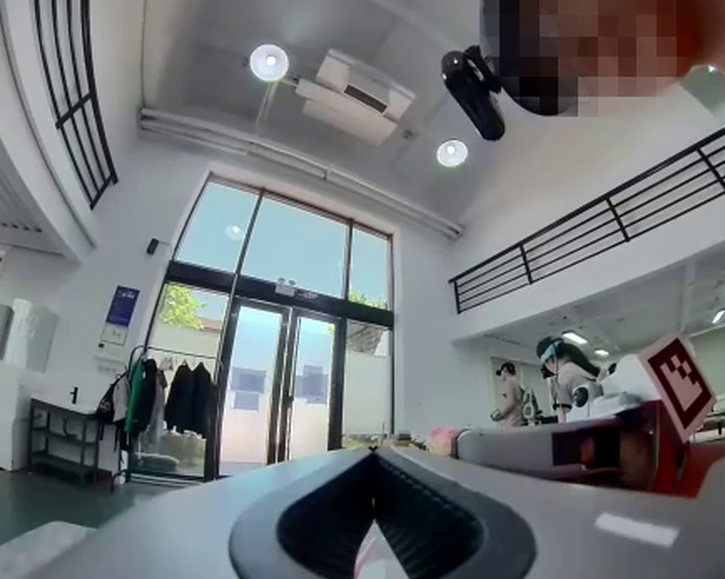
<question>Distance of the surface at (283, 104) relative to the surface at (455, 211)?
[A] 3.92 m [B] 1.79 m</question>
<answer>[A] 3.92 m</answer>
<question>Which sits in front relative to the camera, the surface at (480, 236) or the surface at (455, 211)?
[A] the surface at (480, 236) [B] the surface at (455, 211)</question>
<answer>[A] the surface at (480, 236)</answer>
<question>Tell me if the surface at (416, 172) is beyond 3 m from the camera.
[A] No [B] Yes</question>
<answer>[B] Yes</answer>
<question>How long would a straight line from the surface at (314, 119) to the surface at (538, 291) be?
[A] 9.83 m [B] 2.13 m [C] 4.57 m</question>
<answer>[C] 4.57 m</answer>
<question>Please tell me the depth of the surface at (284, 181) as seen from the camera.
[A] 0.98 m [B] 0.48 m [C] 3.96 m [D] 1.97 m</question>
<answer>[C] 3.96 m</answer>
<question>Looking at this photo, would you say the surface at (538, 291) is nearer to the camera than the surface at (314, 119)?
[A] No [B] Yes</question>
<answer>[B] Yes</answer>
